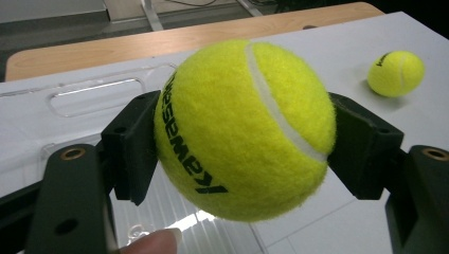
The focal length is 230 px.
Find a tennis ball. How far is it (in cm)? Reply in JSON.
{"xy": [245, 113], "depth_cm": 7.0}
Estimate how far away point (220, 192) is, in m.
0.077
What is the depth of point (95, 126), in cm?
26.2
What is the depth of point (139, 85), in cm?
31.1
